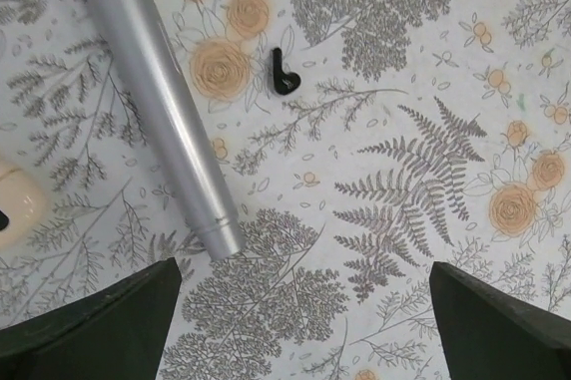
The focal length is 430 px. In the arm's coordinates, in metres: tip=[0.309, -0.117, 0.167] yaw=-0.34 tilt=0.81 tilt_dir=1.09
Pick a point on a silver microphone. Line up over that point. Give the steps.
Silver microphone: at (122, 8)
Where the gripper would land: (272, 229)
Offset right in the image: about -0.087 m
Offset up in the image: about 0.128 m
Image right, in the arm's axes = (cos(yaw), sin(yaw)) = (cos(-0.34), sin(-0.34)) = (0.943, -0.333)
Image up, in the arm's axes = (-sin(yaw), cos(yaw)) = (0.333, 0.943)
Move = offset right * image right + offset up * image up = -0.087 * (0.943, -0.333) + 0.128 * (0.333, 0.943) = (-0.039, 0.150) m
Goal = tip + move = (0.309, -0.117) + (-0.039, 0.150) = (0.270, 0.033) m
Distance to move = sqrt((-0.039)^2 + 0.150^2) = 0.155 m
Lined up before moving (within 0.02 m)? 0.155 >= 0.02, so no
